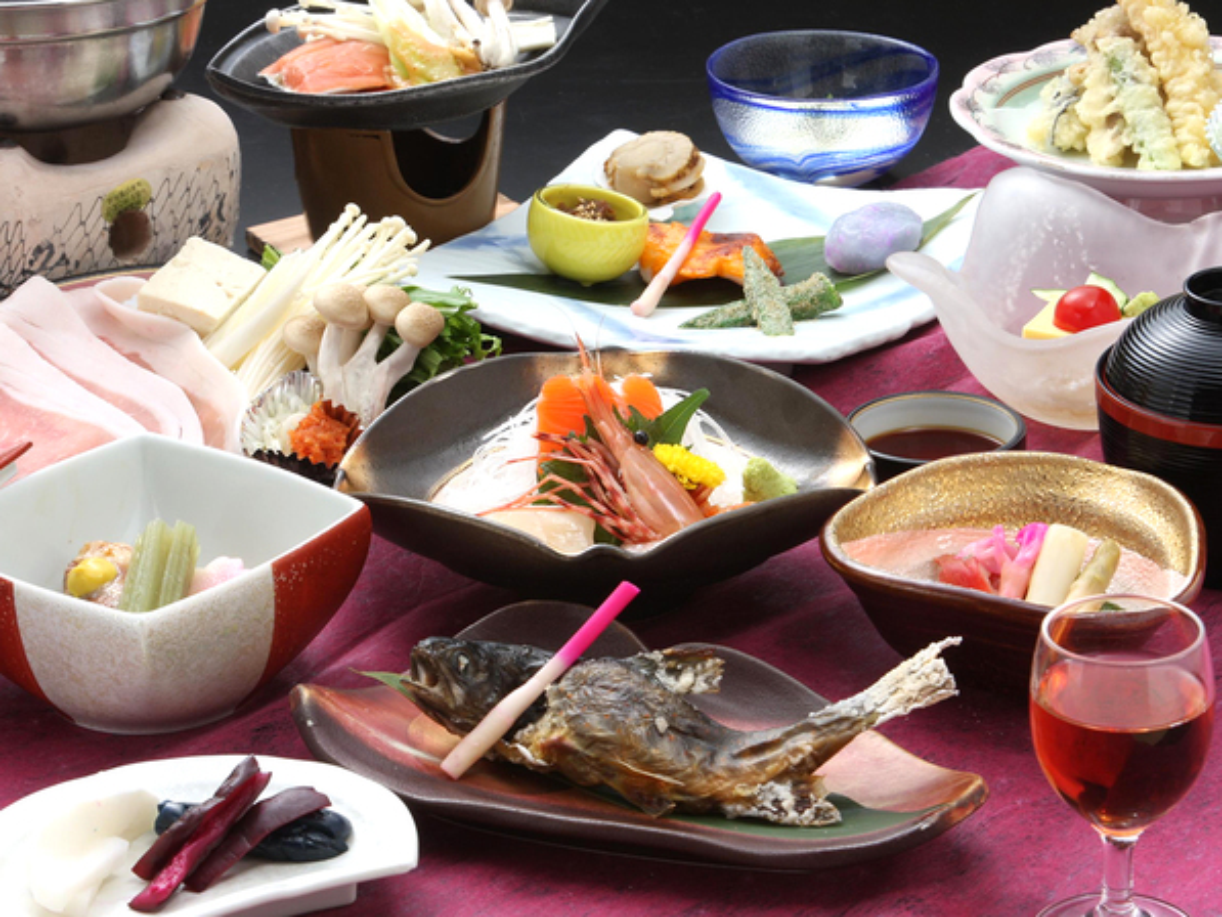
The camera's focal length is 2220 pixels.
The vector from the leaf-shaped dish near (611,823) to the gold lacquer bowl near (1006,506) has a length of 22.7 centimeters.
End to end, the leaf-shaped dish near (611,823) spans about 22.3 centimeters.
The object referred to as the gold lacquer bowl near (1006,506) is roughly 13.1 centimeters long.
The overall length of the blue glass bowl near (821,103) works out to 13.1 centimeters.
